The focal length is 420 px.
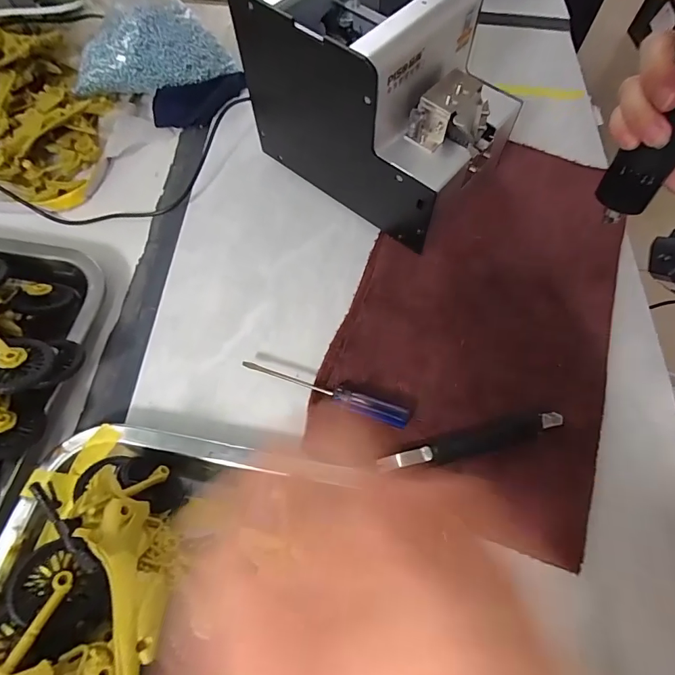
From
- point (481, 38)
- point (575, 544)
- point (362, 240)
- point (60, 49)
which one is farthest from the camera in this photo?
point (481, 38)

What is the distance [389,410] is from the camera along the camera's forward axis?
287 mm

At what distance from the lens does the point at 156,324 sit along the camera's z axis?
33.0cm

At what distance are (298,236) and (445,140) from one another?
143 millimetres

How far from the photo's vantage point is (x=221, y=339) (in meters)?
0.326

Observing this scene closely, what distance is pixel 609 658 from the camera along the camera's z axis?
25.4 cm

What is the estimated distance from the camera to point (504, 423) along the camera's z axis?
29.3cm

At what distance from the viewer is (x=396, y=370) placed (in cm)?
30.8

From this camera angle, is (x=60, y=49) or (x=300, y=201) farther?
(x=60, y=49)

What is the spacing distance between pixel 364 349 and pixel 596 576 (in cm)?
21.9

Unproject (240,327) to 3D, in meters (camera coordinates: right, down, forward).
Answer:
(-0.073, -0.009, 0.329)

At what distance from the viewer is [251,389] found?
0.314 meters

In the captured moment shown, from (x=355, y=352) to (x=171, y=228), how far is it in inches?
7.64

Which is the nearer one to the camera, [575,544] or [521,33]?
[575,544]

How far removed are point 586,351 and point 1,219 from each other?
1.583 ft

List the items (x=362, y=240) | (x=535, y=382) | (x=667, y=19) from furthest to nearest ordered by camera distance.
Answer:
(x=667, y=19) → (x=362, y=240) → (x=535, y=382)

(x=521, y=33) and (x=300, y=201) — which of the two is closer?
(x=300, y=201)

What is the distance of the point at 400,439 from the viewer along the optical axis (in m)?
0.285

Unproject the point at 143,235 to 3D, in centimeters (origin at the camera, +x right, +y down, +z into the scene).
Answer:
(-16.0, -8.7, 36.1)

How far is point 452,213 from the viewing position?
34.8 cm

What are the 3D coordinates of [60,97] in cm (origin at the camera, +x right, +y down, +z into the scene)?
(-24.0, -21.1, 37.5)

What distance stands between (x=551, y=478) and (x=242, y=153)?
37.8 centimetres

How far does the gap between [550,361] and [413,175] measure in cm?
17.1
